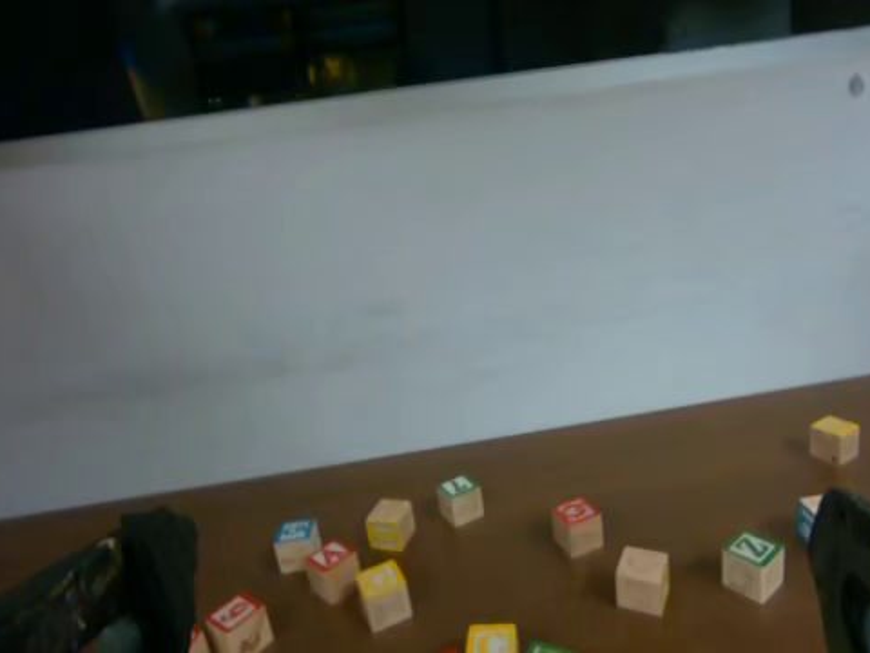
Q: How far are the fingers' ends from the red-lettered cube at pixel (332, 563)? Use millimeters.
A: Close to 402 millimeters.
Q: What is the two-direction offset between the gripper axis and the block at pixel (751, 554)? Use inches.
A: To center the block at pixel (751, 554) on the tool axis, the gripper moves 7 inches to the right and 10 inches down.
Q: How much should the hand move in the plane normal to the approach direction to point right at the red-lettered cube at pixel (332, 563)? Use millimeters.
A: You'd move 117 millimeters to the left and 288 millimeters down.
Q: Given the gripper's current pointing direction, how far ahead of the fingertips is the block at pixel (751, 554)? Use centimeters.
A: 22 centimeters ahead.
